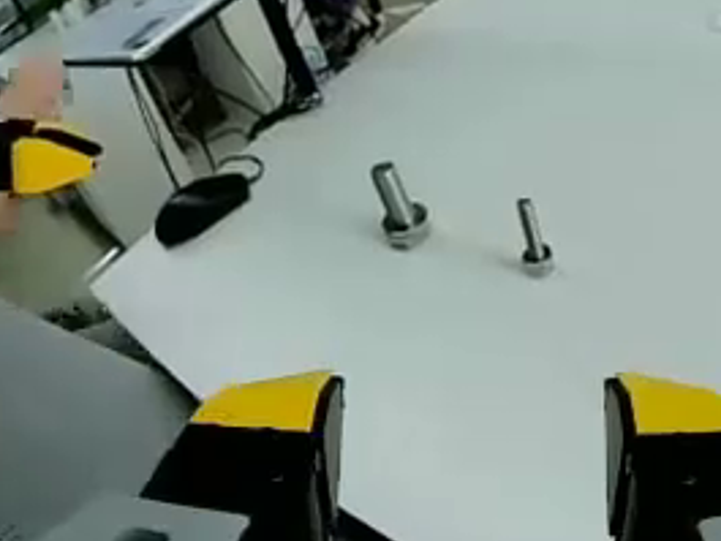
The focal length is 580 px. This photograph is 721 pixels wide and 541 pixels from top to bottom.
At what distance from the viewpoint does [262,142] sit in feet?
2.16

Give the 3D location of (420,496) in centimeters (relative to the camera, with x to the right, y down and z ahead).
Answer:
(2.7, 12.3, 29.0)

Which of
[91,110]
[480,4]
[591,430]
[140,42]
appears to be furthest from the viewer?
[91,110]

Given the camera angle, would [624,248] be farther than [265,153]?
No

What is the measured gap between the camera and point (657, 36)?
51.7cm

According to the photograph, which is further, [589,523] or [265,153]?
[265,153]

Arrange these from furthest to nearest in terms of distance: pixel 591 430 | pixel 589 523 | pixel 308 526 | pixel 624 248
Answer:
pixel 624 248 > pixel 591 430 > pixel 589 523 > pixel 308 526

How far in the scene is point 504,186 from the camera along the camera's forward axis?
44.3cm

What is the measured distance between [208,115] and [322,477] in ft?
9.21

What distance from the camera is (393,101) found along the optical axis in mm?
618

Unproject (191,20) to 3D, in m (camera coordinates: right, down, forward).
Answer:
(-0.207, -0.280, 0.604)

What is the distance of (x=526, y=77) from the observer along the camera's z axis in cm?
55.2

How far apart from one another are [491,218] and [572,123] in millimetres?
132

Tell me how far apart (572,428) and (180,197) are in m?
0.45

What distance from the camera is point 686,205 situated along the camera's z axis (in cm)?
35.0

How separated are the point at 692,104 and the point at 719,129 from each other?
47mm

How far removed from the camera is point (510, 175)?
0.45 meters

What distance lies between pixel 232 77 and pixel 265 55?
0.21 metres

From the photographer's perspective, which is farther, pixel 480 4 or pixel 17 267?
pixel 17 267

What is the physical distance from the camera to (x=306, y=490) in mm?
85

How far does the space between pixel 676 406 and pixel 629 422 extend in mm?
10

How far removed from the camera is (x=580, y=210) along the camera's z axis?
15.35 inches

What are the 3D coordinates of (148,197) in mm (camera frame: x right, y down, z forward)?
(-835, -248, 2126)
